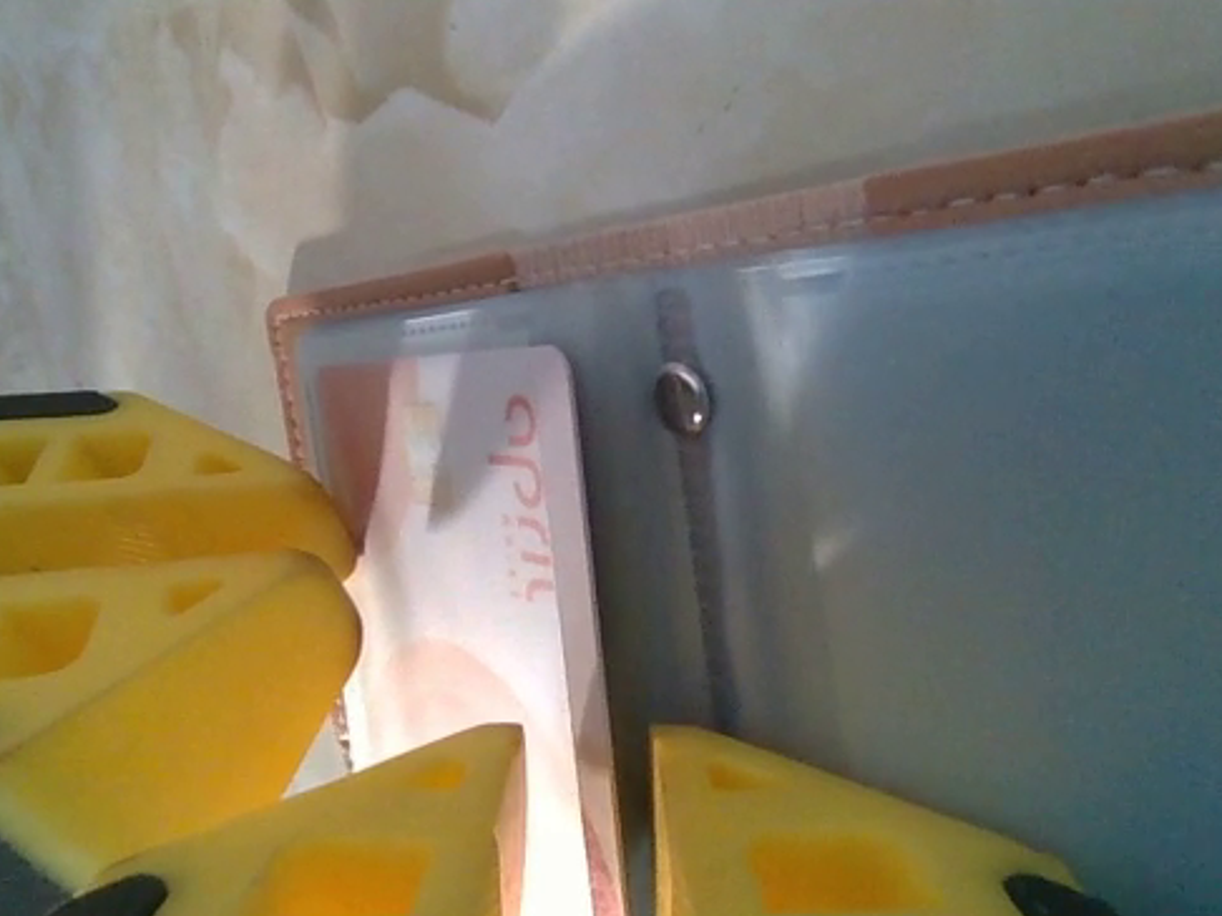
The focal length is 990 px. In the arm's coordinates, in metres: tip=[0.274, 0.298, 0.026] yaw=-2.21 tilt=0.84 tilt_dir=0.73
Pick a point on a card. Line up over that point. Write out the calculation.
Card: at (448, 451)
Spot straight below the gripper: (639, 743)
Offset right in the picture ≈ -0.033 m
Offset up in the picture ≈ 0.022 m
Picture right, in the arm's axes = (cos(yaw), sin(yaw)) = (cos(-2.21), sin(-2.21)) = (-0.597, -0.803)
Picture up, in the arm's axes = (-sin(yaw), cos(yaw)) = (0.803, -0.597)
Move = offset right * picture right + offset up * picture up = -0.033 * (-0.597, -0.803) + 0.022 * (0.803, -0.597) = (0.037, 0.013) m
New position = tip + move = (0.274, 0.298) + (0.037, 0.013) = (0.311, 0.311) m
Length of the move = sqrt(0.037^2 + 0.013^2) = 0.039 m
Lined up to begin with (within 0.02 m)? 0.039 >= 0.02, so no
